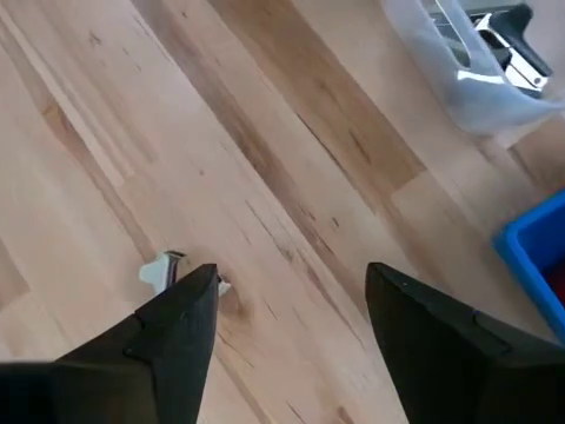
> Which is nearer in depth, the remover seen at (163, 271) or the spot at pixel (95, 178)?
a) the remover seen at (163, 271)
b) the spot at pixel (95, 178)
a
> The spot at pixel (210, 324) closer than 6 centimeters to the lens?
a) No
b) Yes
a
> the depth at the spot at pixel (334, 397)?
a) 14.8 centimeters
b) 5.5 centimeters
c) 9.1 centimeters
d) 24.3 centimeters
d
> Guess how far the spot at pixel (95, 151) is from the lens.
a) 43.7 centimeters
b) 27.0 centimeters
b
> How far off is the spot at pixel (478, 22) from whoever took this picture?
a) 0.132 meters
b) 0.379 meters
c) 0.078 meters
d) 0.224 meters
d
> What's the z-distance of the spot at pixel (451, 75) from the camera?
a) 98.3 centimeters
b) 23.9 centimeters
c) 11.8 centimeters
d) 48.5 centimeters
b
